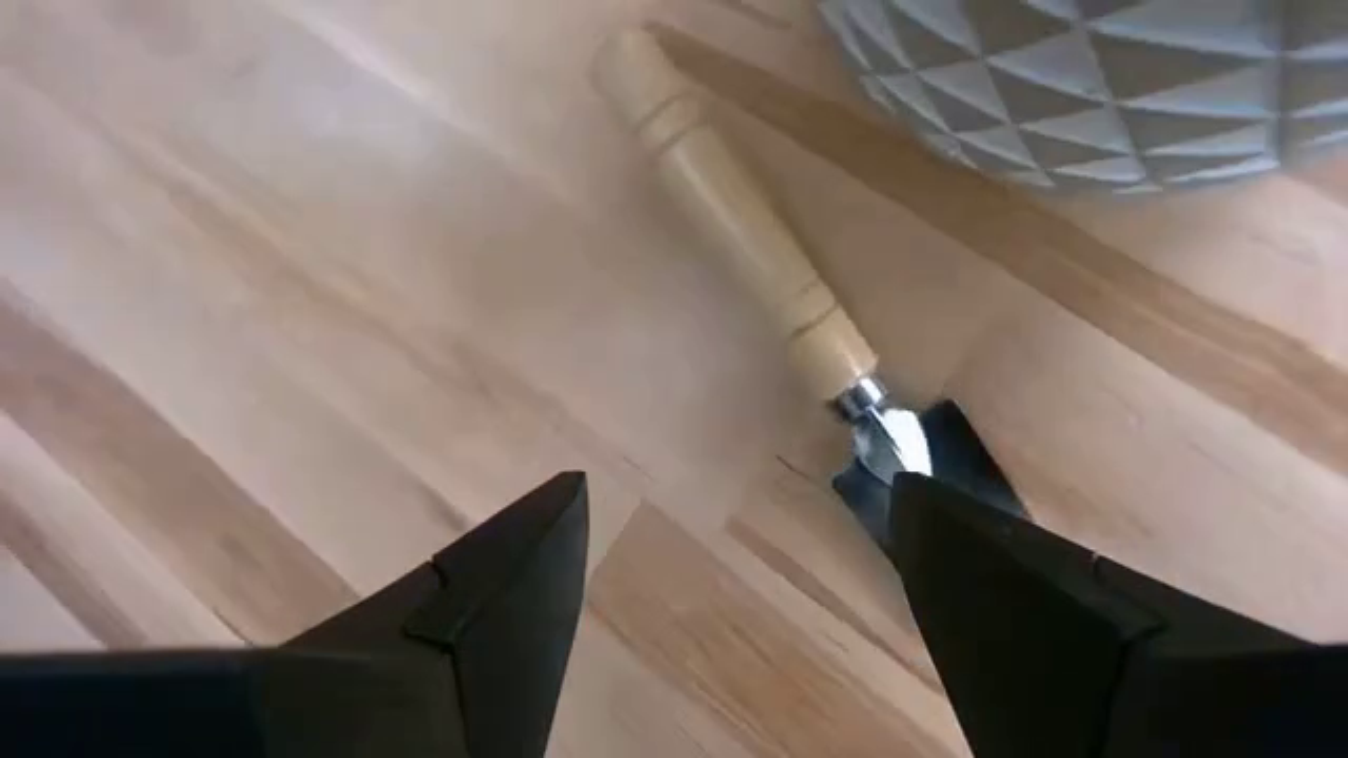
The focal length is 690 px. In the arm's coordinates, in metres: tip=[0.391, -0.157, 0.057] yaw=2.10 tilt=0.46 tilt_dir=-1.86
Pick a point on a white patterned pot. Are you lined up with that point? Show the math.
White patterned pot: at (1096, 85)
Going straight down, the gripper lands at: (808, 451)
Offset right in the image: about 0.046 m
Offset up in the image: about 0.057 m
Image right, in the arm's axes = (cos(yaw), sin(yaw)) = (cos(2.10), sin(2.10)) = (-0.505, 0.863)
Image up, in the arm's axes = (-sin(yaw), cos(yaw)) = (-0.863, -0.505)
Move = offset right * image right + offset up * image up = 0.046 * (-0.505, 0.863) + 0.057 * (-0.863, -0.505) = (-0.072, 0.011) m
Goal = tip + move = (0.391, -0.157) + (-0.072, 0.011) = (0.319, -0.146) m
Length of the move = sqrt((-0.072)^2 + 0.011^2) = 0.073 m
Lined up (within 0.02 m)? 0.073 >= 0.02, so no
